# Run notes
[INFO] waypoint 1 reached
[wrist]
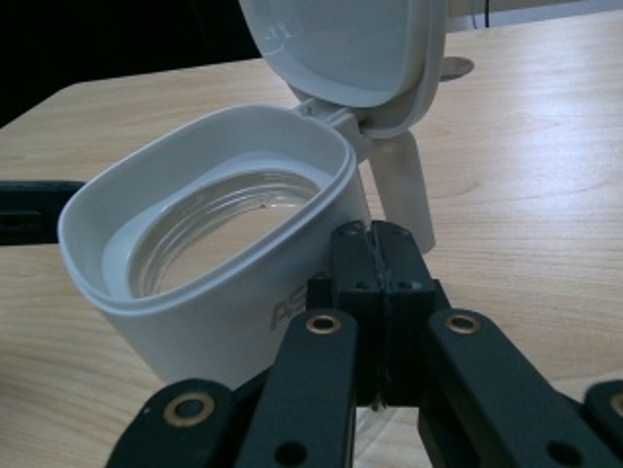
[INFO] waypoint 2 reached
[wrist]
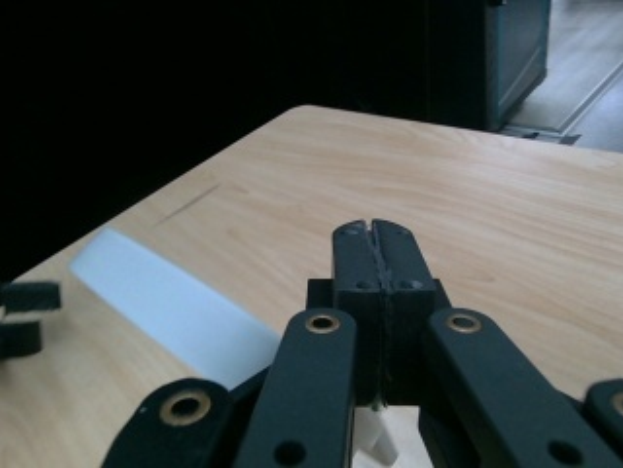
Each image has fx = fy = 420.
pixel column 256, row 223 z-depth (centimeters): 41.8
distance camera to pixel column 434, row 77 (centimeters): 132.8
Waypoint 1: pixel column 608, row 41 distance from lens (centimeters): 32.2
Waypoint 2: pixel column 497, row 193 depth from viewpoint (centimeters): 34.8
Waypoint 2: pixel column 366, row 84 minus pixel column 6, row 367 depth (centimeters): 91.2
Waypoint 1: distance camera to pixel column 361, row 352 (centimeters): 8.1
